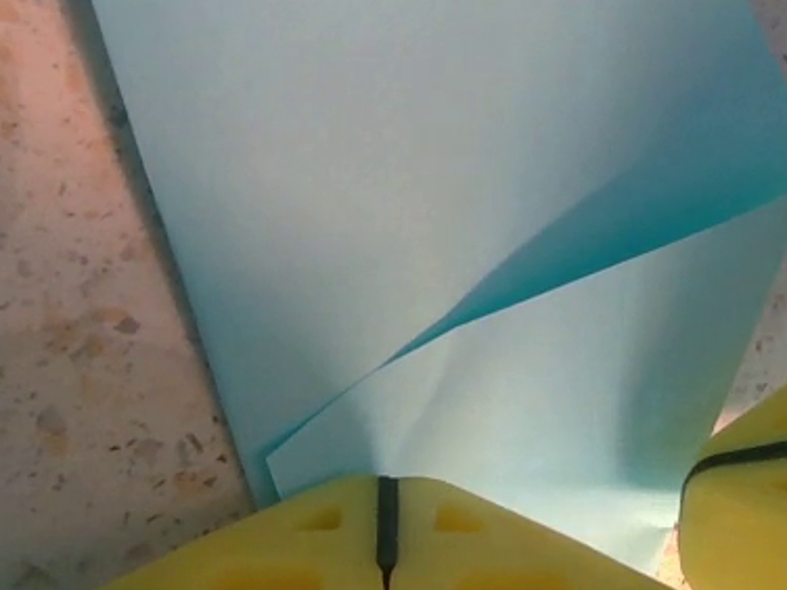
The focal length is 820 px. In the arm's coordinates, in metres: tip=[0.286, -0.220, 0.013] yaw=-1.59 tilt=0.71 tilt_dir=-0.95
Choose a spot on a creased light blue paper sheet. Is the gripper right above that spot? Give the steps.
Creased light blue paper sheet: at (478, 145)
Where the gripper would land: (370, 509)
Gap right in the picture ≈ 0.016 m
Gap up in the picture ≈ 0.043 m
Picture right, in the arm's axes = (cos(yaw), sin(yaw)) = (cos(-1.59), sin(-1.59)) = (-0.019, -1.000)
Picture up, in the arm's axes = (-sin(yaw), cos(yaw)) = (1.000, -0.019)
Move = gap right × picture right + gap up × picture up = 0.016 × (-0.019, -1.000) + 0.043 × (1.000, -0.019) = (0.043, -0.017) m
Target = tip + move = (0.286, -0.220) + (0.043, -0.017) = (0.329, -0.237) m
Length of the move = √(0.043² + (-0.017)²) = 0.046 m
Lined up (within 0.02 m)? 0.046 ≥ 0.02, so no
